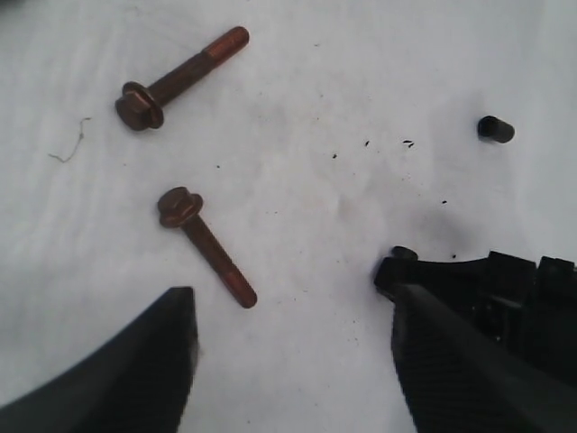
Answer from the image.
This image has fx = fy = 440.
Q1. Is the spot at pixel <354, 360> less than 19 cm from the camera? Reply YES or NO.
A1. NO.

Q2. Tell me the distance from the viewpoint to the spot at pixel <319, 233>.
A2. 26.3 cm.

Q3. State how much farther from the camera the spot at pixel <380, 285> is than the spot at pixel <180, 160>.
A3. 9.3 cm.

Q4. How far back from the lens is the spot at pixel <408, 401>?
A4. 10.8 cm.

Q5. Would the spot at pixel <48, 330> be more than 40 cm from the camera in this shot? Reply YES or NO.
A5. NO.

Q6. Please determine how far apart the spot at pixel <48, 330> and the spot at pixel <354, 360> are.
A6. 19.0 cm.

